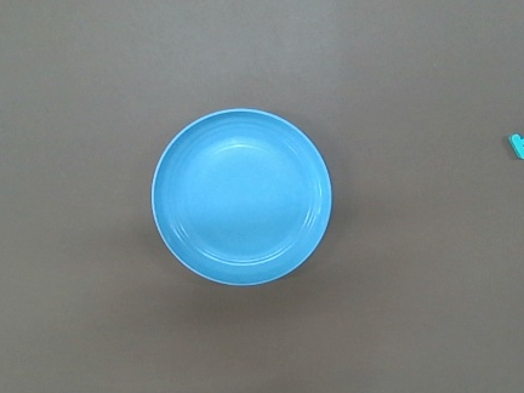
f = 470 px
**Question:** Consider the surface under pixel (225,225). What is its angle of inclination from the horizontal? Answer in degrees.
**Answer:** 2°

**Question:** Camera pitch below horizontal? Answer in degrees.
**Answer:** 80°

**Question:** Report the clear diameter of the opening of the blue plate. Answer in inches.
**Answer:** 7 inches

